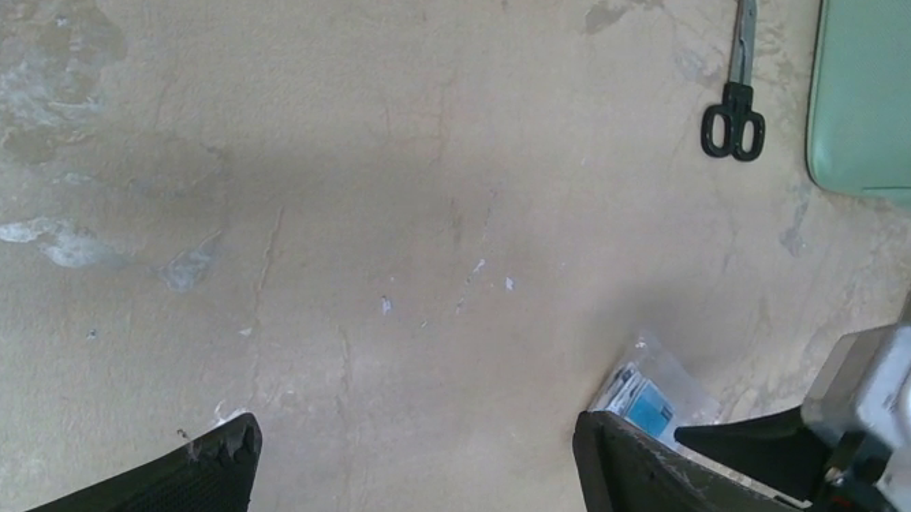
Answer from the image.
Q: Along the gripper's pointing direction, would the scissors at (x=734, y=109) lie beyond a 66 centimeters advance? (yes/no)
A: No
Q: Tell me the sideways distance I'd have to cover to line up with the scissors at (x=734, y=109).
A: Right: 187 millimeters
